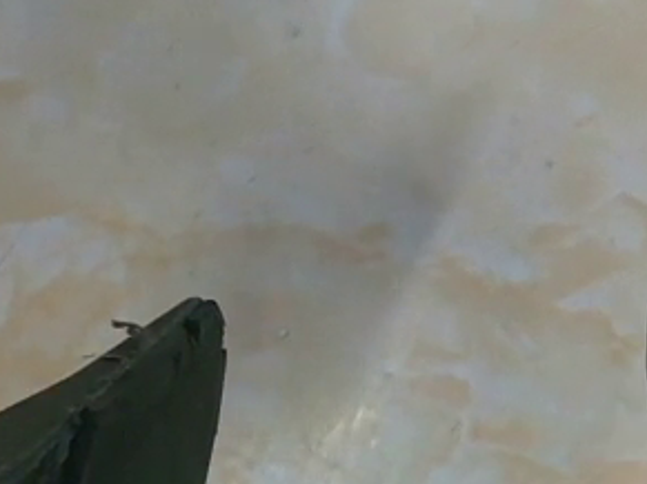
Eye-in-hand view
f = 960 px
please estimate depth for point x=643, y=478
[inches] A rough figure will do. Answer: 8 in
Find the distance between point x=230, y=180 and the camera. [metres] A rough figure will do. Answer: 0.18 m
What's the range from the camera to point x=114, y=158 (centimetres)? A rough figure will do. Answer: 18 cm
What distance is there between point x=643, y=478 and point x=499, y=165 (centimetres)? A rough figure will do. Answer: 8 cm
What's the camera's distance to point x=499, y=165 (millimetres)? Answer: 195 mm
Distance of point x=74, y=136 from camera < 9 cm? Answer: no
